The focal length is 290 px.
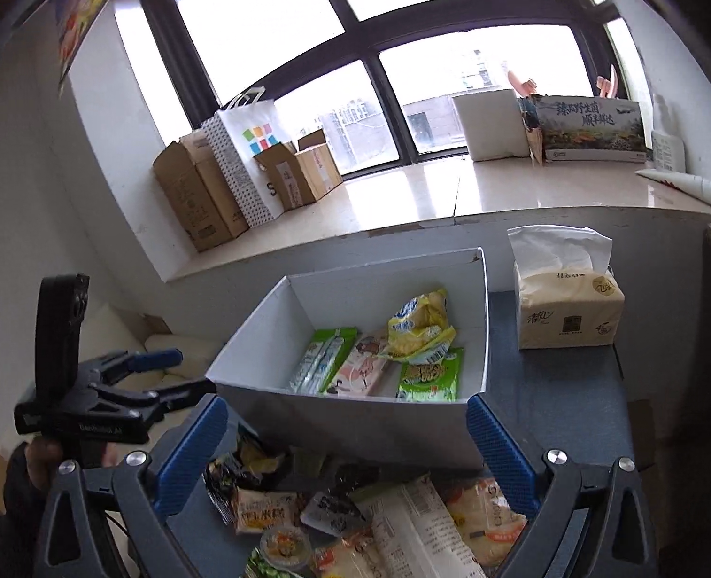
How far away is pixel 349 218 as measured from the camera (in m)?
0.547

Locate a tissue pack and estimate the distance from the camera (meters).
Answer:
[568, 310], 0.252 meters

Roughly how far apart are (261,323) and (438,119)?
0.820 meters

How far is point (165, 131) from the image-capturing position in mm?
827

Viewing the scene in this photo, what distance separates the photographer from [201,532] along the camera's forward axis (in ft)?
0.712

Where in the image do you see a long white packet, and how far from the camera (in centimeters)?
(424,538), 14.0 centimeters

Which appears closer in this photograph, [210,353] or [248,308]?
[248,308]

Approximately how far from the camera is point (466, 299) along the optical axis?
1.126 feet

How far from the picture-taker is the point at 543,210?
32.6cm

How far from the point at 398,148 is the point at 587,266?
764mm

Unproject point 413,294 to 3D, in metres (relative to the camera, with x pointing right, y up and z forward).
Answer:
(0.075, -0.006, 0.370)

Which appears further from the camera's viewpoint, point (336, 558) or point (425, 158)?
point (425, 158)

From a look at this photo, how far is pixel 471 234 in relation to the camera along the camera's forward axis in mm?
392

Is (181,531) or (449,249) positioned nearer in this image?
(181,531)

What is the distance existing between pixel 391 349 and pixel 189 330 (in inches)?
36.54

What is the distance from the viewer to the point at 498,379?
290mm

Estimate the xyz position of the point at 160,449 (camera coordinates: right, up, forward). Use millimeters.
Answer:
(-59, -48, 63)

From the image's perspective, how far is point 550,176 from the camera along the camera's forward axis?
0.420m

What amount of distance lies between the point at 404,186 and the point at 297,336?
414mm
